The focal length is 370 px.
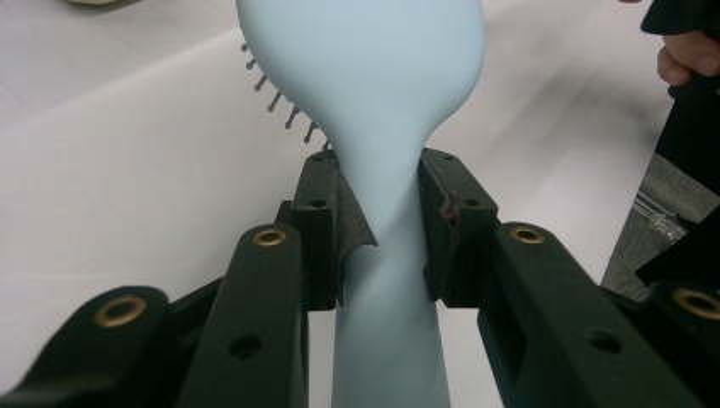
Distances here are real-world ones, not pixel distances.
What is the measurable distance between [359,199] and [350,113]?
0.022 m

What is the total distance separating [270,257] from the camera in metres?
0.067

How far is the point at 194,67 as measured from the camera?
20.8 centimetres

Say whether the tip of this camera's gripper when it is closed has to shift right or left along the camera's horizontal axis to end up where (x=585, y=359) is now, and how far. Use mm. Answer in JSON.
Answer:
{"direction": "right", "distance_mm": 23}

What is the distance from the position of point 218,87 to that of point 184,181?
0.205 feet

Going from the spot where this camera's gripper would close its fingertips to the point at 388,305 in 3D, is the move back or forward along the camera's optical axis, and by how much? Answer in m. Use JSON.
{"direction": "back", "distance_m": 0.024}

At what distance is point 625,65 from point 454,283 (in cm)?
34.9

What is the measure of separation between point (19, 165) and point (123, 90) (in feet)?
0.190

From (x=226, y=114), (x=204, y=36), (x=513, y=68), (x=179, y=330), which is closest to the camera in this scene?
(x=179, y=330)

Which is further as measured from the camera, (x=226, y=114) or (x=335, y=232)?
(x=226, y=114)

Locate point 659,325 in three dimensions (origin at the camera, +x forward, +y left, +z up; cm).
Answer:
(6.1, -5.0, -2.0)

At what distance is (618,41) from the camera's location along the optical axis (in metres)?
0.337

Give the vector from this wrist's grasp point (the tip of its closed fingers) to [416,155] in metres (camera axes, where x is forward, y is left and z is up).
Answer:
(-0.014, -0.010, 0.008)

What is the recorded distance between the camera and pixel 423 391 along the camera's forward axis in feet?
0.251

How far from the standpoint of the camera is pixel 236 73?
0.213 metres

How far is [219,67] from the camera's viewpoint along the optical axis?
0.212 metres

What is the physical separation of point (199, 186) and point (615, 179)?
0.841 ft

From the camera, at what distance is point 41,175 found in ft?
0.526

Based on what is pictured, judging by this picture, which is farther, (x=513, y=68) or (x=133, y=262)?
(x=513, y=68)

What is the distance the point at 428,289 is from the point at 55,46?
232mm

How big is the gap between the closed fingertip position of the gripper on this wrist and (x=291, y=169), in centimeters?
9.3

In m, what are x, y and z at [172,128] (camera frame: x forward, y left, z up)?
(0.186, 0.095, 0.039)

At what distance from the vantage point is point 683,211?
1.075 metres

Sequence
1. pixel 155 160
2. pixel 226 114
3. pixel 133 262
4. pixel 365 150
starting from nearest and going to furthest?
pixel 365 150, pixel 133 262, pixel 155 160, pixel 226 114

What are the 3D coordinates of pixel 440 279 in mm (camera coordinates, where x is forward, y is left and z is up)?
(81, -18, -16)

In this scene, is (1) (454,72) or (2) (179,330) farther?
(1) (454,72)

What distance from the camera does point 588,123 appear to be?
0.267 metres
